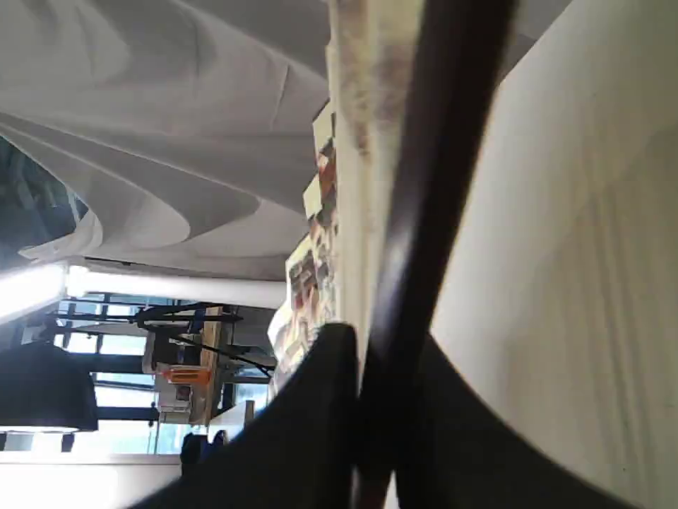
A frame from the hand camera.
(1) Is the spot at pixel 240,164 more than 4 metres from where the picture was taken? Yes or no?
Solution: no
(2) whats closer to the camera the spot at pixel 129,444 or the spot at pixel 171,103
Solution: Going with the spot at pixel 171,103.
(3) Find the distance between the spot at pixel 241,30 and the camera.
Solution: Approximately 1.50 metres.
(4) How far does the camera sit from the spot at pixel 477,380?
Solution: Roughly 0.47 metres.
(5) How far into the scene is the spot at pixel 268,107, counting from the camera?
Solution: Around 1.81 metres.
